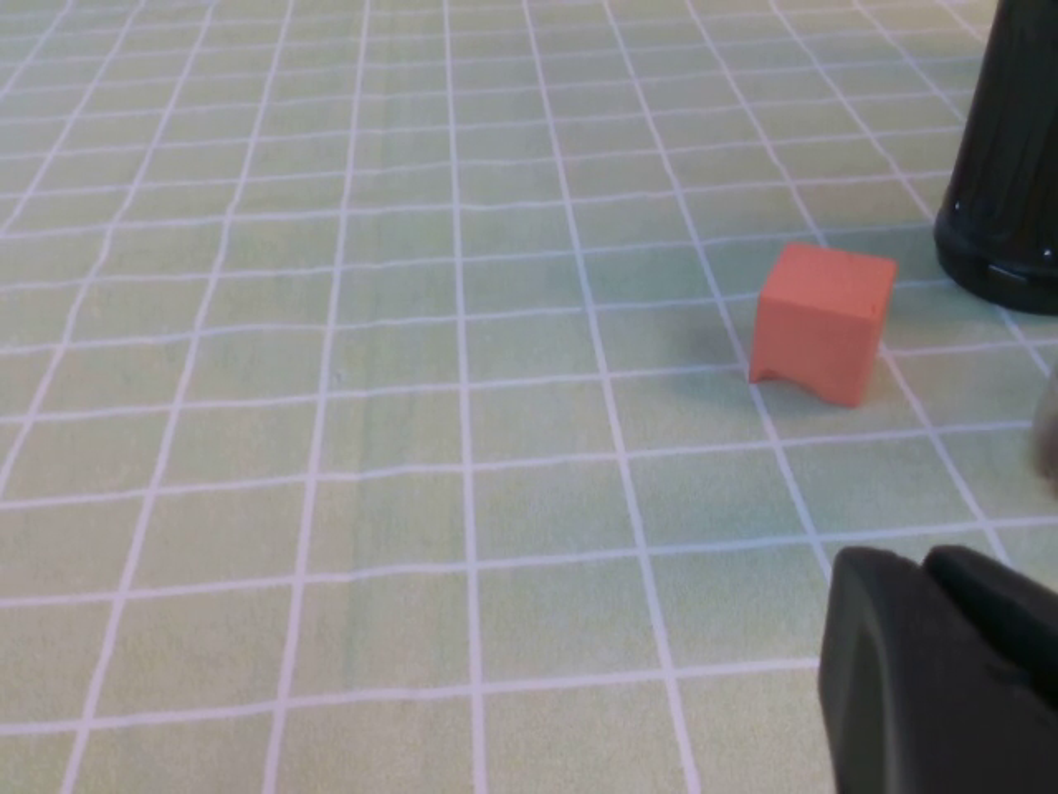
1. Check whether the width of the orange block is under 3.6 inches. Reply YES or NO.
YES
